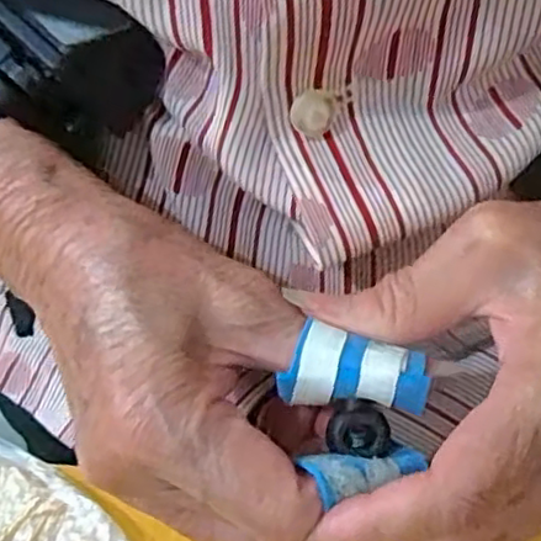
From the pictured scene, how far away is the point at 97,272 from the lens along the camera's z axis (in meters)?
0.21

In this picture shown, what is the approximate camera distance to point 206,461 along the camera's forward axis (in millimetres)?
182

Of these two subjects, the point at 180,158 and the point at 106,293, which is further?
the point at 180,158

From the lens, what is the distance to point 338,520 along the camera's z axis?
17.9 centimetres

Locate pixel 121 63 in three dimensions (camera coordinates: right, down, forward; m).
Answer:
(-0.041, -0.057, 0.228)

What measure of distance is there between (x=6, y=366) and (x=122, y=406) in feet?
0.59

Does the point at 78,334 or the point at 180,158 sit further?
the point at 180,158

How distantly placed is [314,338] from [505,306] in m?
0.05

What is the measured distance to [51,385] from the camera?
339mm

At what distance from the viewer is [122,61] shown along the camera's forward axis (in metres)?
0.23

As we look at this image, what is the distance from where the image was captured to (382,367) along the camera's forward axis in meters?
0.20

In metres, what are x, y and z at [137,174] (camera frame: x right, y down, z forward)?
(-0.044, -0.032, 0.271)

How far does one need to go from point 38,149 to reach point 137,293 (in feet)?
0.20

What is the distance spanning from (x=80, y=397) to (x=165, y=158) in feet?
0.28

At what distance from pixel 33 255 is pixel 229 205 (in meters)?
0.07

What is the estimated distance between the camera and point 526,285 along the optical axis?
19.8 centimetres

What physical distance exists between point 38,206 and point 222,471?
0.10 metres

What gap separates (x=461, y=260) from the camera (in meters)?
0.20

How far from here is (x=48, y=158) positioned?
0.23 meters

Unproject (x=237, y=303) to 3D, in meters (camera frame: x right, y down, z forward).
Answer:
(-0.009, 0.010, 0.208)
